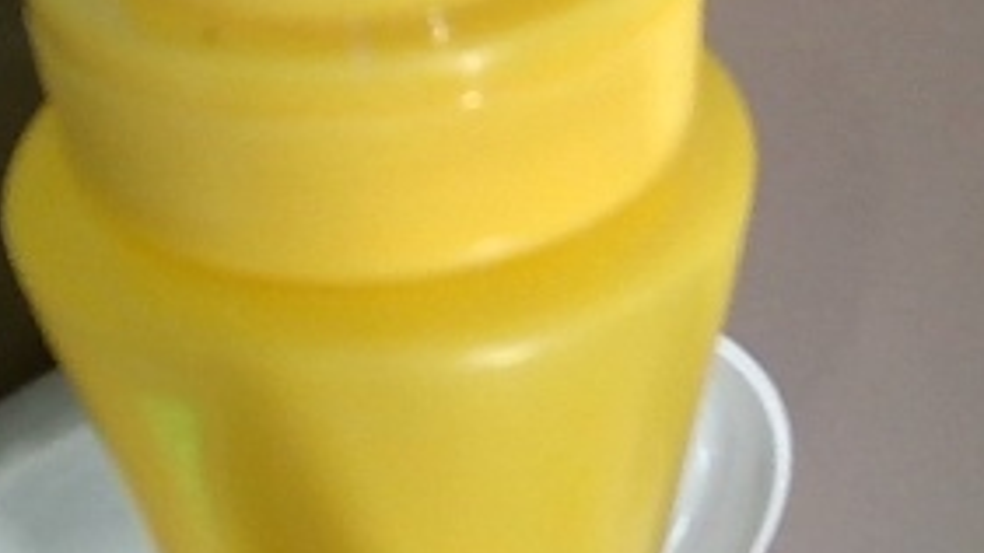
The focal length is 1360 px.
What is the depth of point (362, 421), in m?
0.10
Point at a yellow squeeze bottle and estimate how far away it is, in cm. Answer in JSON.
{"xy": [383, 176], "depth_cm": 9.4}
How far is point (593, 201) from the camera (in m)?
0.10
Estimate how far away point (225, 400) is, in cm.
9.6
